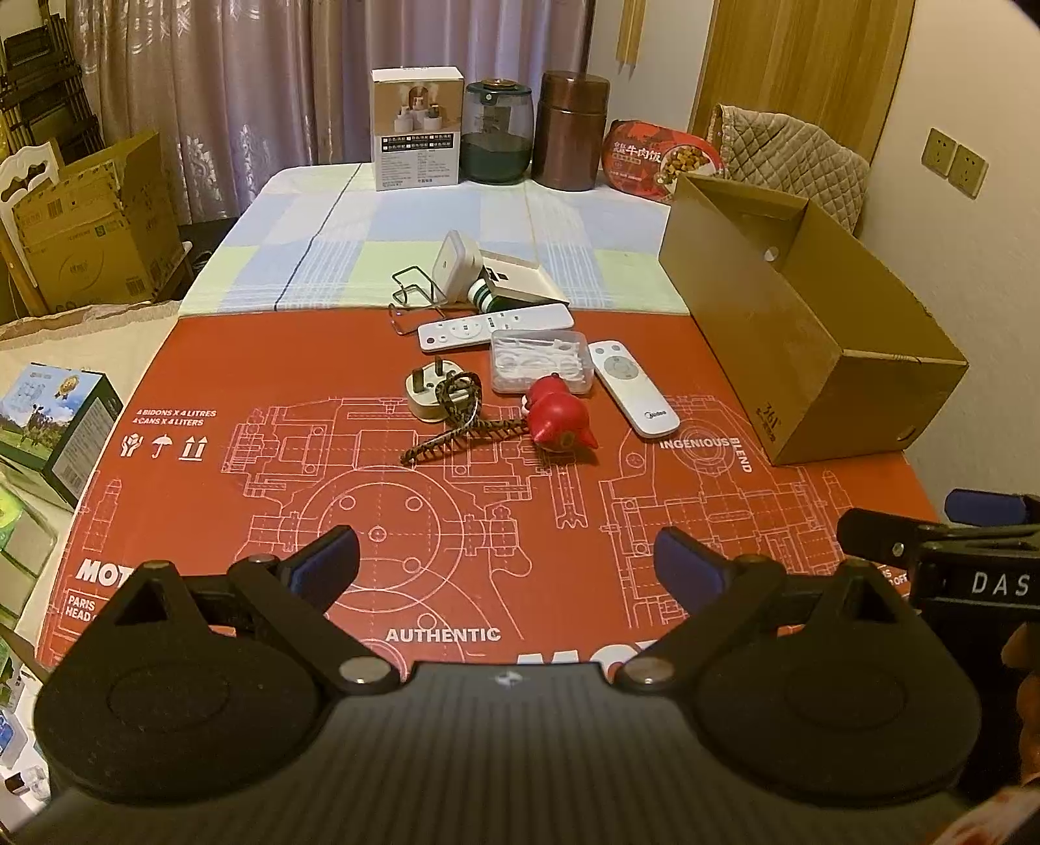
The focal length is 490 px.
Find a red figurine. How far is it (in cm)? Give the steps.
Position in the image: (558, 418)
Edge pixels: (528, 424), (586, 407)
Apparent size = sqrt((586 - 528)^2 + (424 - 407)^2) = 60 px
Actual size: about 4.4 cm
Depth = focal length * actual size / apparent size = 490 * 4.4 / 60 = 35.9 cm
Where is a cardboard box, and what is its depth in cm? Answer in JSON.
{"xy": [836, 362], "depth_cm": 29.0}
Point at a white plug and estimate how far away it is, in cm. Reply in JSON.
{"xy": [420, 385], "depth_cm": 37.2}
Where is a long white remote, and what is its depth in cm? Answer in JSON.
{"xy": [623, 377], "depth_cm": 41.6}
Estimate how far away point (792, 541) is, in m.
0.33
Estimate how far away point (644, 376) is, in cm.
42.2
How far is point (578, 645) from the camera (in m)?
0.27
